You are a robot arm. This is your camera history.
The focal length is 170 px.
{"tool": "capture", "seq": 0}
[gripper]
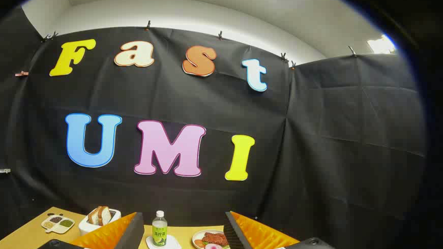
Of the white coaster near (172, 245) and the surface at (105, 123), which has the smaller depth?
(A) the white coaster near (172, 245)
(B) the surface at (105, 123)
A
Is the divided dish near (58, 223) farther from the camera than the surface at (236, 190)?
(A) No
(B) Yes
A
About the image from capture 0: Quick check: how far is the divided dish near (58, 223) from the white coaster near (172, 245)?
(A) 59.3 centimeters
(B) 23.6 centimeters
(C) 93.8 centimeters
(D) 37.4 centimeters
A
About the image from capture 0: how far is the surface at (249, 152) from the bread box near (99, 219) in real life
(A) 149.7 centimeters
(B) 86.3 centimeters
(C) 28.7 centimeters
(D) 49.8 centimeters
B
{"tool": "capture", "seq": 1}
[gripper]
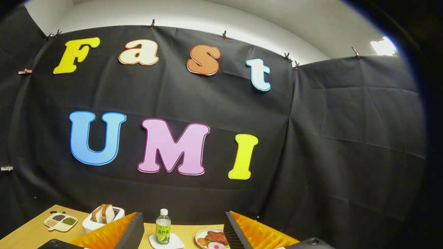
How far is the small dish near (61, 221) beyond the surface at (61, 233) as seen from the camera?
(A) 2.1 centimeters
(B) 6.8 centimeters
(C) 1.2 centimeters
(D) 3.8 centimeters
B
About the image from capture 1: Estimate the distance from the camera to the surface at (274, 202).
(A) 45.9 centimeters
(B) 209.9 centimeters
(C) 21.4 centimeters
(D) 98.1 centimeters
D
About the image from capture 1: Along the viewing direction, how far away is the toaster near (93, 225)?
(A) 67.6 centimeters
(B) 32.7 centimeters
B
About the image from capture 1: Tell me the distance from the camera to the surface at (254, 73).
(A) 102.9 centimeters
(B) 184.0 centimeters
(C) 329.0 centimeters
A
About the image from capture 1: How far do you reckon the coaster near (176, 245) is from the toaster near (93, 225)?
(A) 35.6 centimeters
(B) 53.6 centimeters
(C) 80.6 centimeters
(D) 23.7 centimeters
A
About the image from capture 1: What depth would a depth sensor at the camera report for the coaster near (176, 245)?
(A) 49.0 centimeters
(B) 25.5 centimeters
A
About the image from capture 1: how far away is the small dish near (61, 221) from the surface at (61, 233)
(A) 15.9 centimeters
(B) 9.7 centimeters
B
